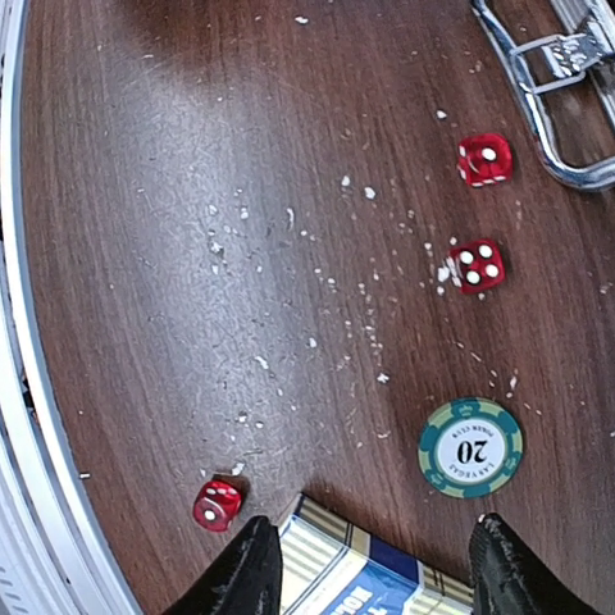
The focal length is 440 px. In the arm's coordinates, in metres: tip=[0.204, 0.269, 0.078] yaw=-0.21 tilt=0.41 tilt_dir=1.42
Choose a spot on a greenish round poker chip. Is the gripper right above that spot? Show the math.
Greenish round poker chip: at (470, 445)
Spot straight below the gripper: (378, 445)
Error right in the image ~ 0.035 m
Error up in the image ~ 0.001 m
Image right, in the arm's axes = (cos(yaw), sin(yaw)) = (cos(-0.21), sin(-0.21)) = (0.978, -0.208)
Image up, in the arm's axes = (-sin(yaw), cos(yaw)) = (0.208, 0.978)
Move = error right * image right + error up * image up = 0.035 * (0.978, -0.208) + 0.001 * (0.208, 0.978) = (0.034, -0.006) m
Goal = tip + move = (0.204, 0.269) + (0.034, -0.006) = (0.238, 0.263) m
Length of the move = sqrt(0.034**2 + (-0.006)**2) = 0.035 m
Lined up (within 0.02 m)? 0.035 >= 0.02, so no
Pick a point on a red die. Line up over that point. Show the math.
Red die: at (484, 154)
Spot straight below the gripper: (378, 445)
Error right in the image ~ 0.038 m
Error up in the image ~ 0.104 m
Image right, in the arm's axes = (cos(yaw), sin(yaw)) = (cos(-0.21), sin(-0.21)) = (0.978, -0.208)
Image up, in the arm's axes = (-sin(yaw), cos(yaw)) = (0.208, 0.978)
Move = error right * image right + error up * image up = 0.038 * (0.978, -0.208) + 0.104 * (0.208, 0.978) = (0.059, 0.094) m
Goal = tip + move = (0.204, 0.269) + (0.059, 0.094) = (0.263, 0.363) m
Length of the move = sqrt(0.059**2 + 0.094**2) = 0.111 m
Lined up before the move (within 0.02 m)? 0.111 >= 0.02, so no
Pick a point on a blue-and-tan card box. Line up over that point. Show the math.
Blue-and-tan card box: at (342, 570)
Spot straight below the gripper: (378, 445)
Error right in the image ~ -0.014 m
Error up in the image ~ -0.047 m
Image right, in the arm's axes = (cos(yaw), sin(yaw)) = (cos(-0.21), sin(-0.21)) = (0.978, -0.208)
Image up, in the arm's axes = (-sin(yaw), cos(yaw)) = (0.208, 0.978)
Move = error right * image right + error up * image up = -0.014 * (0.978, -0.208) + (-0.047) * (0.208, 0.978) = (-0.023, -0.043) m
Goal = tip + move = (0.204, 0.269) + (-0.023, -0.043) = (0.181, 0.226) m
Length of the move = sqrt((-0.023)**2 + (-0.043)**2) = 0.049 m
Lined up before the move (within 0.02 m)? 0.049 >= 0.02, so no
